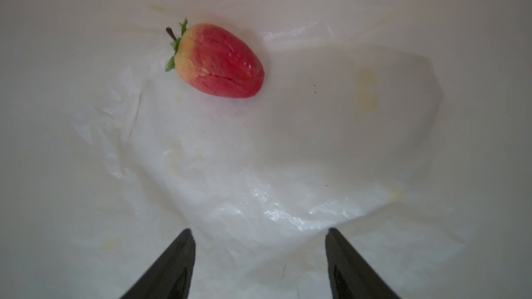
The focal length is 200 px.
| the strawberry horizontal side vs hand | left |
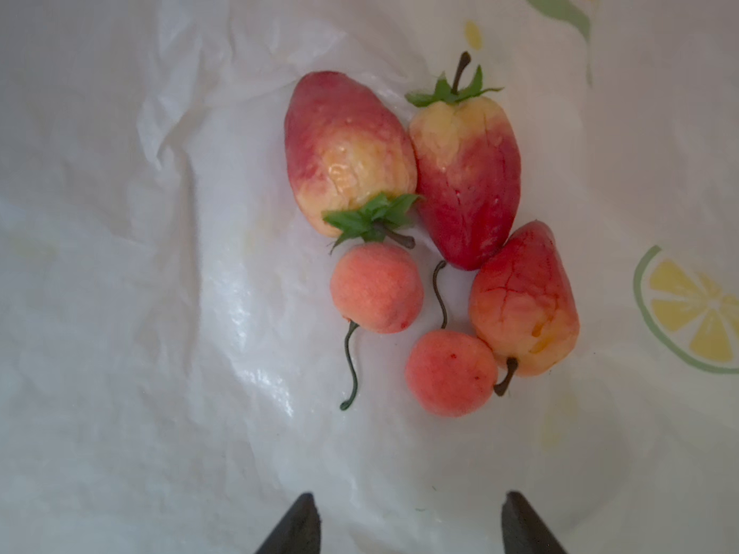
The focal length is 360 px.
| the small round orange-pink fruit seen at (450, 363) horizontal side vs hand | right |
